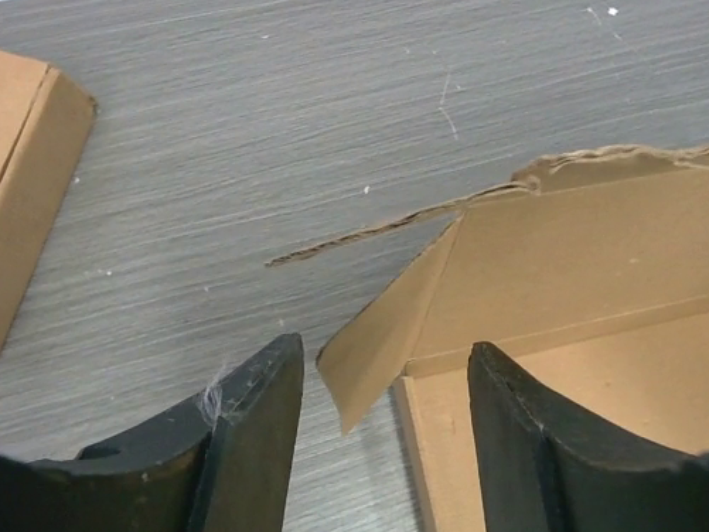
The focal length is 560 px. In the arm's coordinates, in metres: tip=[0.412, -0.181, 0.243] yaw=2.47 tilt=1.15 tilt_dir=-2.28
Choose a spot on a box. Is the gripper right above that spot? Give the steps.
Box: at (629, 331)
Going straight down, the gripper lands at: (351, 394)
Gap right in the image ≈ 0.196 m
Gap up in the image ≈ 0.046 m
Image right, in the arm's axes = (cos(yaw), sin(yaw)) = (cos(2.47), sin(2.47)) = (-0.783, 0.622)
Image up, in the arm's axes = (-sin(yaw), cos(yaw)) = (-0.622, -0.783)
Move = gap right × image right + gap up × image up = 0.196 × (-0.783, 0.622) + 0.046 × (-0.622, -0.783) = (-0.182, 0.086) m
Goal = tip + move = (0.412, -0.181) + (-0.182, 0.086) = (0.230, -0.095) m
Distance to move = √((-0.182)² + 0.086²) = 0.201 m
Lined up (within 0.02 m)? 0.201 ≥ 0.02, so no
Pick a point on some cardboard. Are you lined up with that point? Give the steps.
Cardboard: at (12, 116)
Going straight down, the gripper lands at: (351, 394)
Gap right in the image ≈ -0.209 m
Gap up in the image ≈ 0.155 m
Image right, in the arm's axes = (cos(yaw), sin(yaw)) = (cos(2.47), sin(2.47)) = (-0.783, 0.622)
Image up, in the arm's axes = (-sin(yaw), cos(yaw)) = (-0.622, -0.783)
Move = gap right × image right + gap up × image up = -0.209 × (-0.783, 0.622) + 0.155 × (-0.622, -0.783) = (0.067, -0.251) m
Goal = tip + move = (0.412, -0.181) + (0.067, -0.251) = (0.479, -0.432) m
Distance to move = √(0.067² + (-0.251)²) = 0.260 m
Lined up (within 0.02 m)? 0.260 ≥ 0.02, so no
